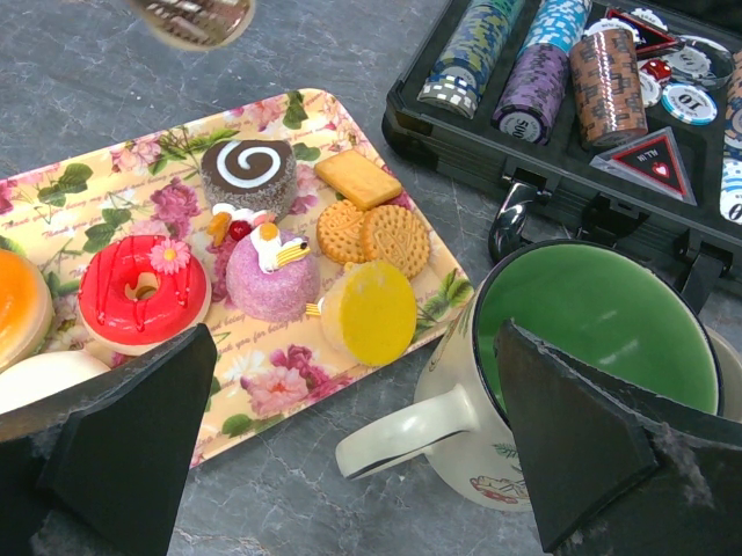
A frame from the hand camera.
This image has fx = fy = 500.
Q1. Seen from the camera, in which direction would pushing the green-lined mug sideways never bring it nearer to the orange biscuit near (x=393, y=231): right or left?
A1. Right

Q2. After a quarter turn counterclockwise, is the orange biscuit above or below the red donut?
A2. Above

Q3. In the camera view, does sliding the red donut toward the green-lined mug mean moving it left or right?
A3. Right

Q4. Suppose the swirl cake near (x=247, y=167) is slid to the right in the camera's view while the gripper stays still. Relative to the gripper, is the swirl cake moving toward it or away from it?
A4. Toward it

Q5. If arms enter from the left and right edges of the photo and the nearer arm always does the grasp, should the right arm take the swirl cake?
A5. No

